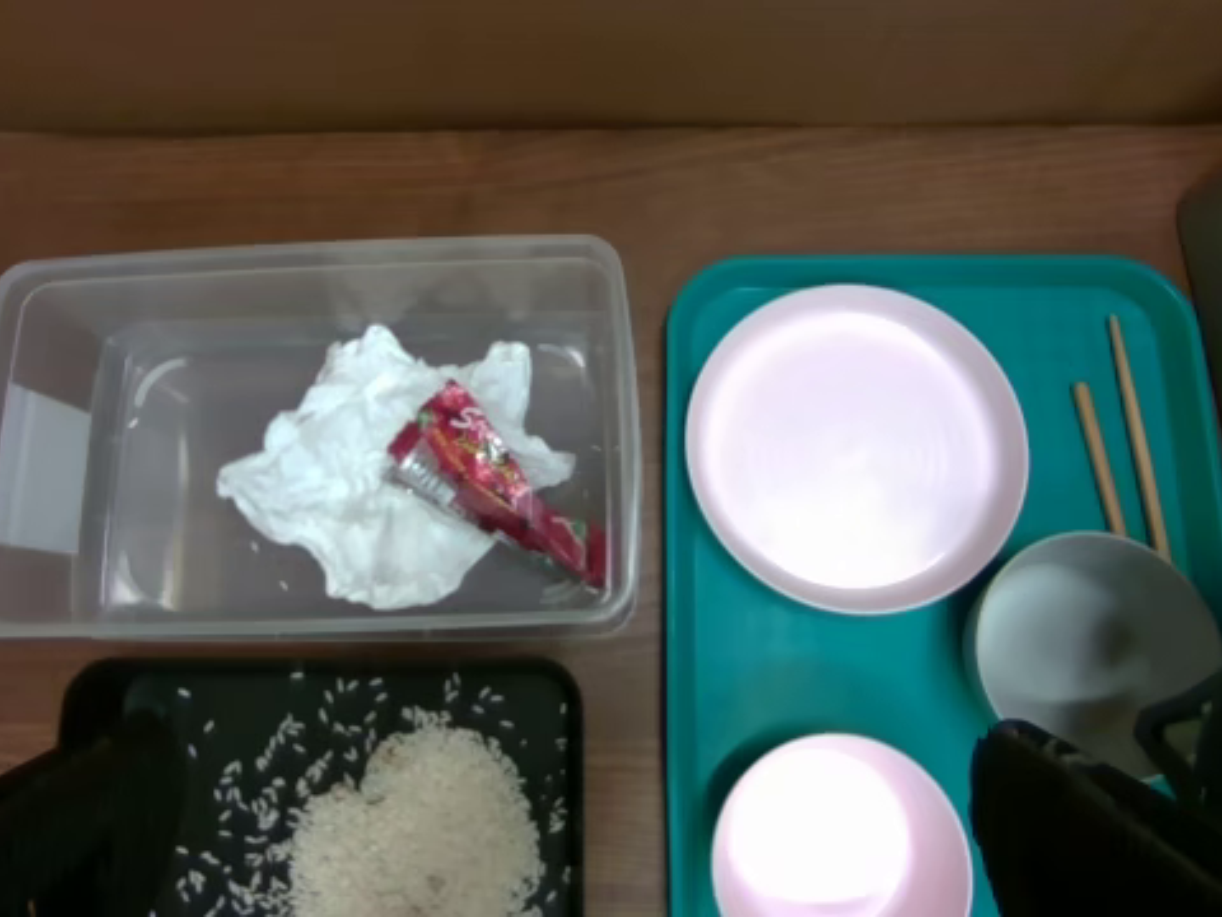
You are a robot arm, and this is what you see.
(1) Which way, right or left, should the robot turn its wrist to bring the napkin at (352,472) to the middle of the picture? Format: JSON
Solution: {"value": "left"}
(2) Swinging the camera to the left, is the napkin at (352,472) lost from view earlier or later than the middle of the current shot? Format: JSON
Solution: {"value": "later"}
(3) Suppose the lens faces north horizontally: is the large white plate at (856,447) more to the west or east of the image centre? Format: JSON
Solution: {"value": "east"}
